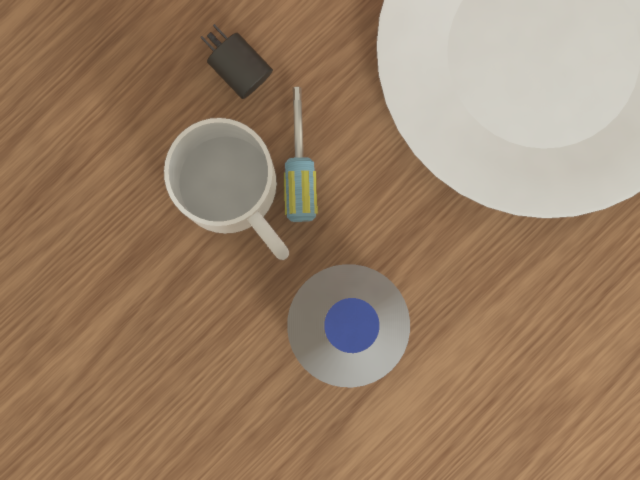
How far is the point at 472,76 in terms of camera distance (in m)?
1.13

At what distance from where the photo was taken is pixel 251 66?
110.6 cm

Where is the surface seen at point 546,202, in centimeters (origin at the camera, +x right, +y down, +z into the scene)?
(16.6, -2.7, 110.8)

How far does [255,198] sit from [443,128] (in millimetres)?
148

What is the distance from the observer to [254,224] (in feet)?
3.46

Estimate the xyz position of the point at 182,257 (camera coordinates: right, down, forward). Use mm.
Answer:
(-102, 13, 1125)

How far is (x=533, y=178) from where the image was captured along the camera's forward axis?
1115 mm

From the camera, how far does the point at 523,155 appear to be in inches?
44.17

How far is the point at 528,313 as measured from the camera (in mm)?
1122

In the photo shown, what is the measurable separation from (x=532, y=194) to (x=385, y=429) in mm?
204

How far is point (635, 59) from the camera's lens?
1128 mm

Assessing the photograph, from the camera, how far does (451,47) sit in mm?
1129

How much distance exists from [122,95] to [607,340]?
404mm

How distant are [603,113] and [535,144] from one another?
0.06 m
